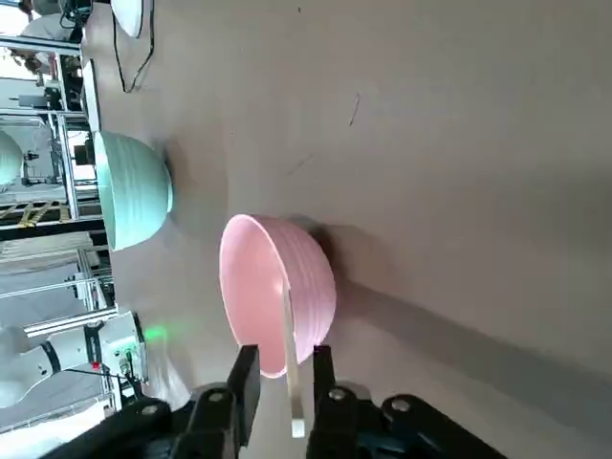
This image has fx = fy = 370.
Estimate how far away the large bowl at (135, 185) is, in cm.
58.0
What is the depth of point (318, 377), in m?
0.122
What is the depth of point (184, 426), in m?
0.098
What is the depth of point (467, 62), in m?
0.171
